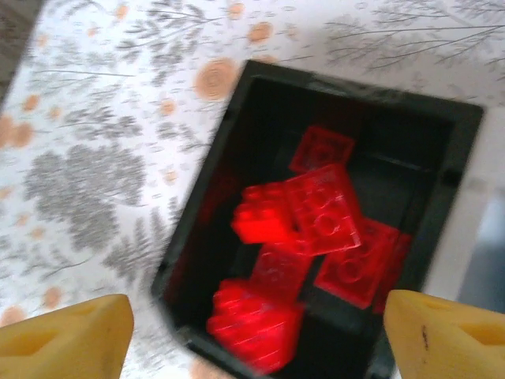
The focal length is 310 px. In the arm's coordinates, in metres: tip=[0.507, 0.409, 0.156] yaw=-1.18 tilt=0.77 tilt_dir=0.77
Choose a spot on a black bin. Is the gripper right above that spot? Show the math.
Black bin: at (465, 118)
Spot straight below the gripper: (318, 287)
Error right in the image ≈ 0.079 m
Error up in the image ≈ 0.073 m
Image right, in the arm's axes = (cos(yaw), sin(yaw)) = (cos(-1.18), sin(-1.18)) = (0.381, -0.925)
Image up, in the arm's axes = (-sin(yaw), cos(yaw)) = (0.925, 0.381)
Move = error right * image right + error up * image up = 0.079 * (0.381, -0.925) + 0.073 * (0.925, 0.381) = (0.098, -0.045) m
New position = tip + move = (0.507, 0.409) + (0.098, -0.045) = (0.605, 0.364) m
Distance to move = sqrt(0.098^2 + (-0.045)^2) = 0.108 m
Lined up (within 0.02 m)? 0.108 >= 0.02, so no
